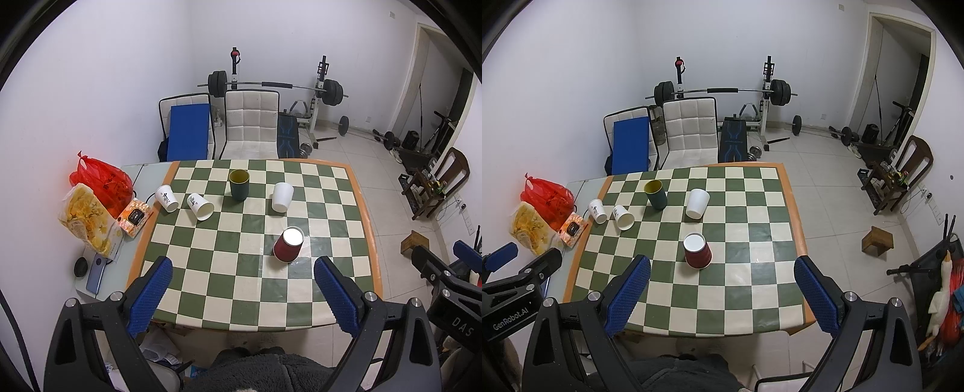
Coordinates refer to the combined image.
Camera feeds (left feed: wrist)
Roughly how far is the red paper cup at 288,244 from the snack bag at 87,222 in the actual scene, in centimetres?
About 61.0 cm

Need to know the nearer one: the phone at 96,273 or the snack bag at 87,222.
The snack bag

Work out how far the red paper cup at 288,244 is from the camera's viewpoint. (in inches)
About 19.2 in

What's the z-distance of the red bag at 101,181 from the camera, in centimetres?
About 56.5 cm

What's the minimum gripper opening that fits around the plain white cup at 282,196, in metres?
About 0.071 m

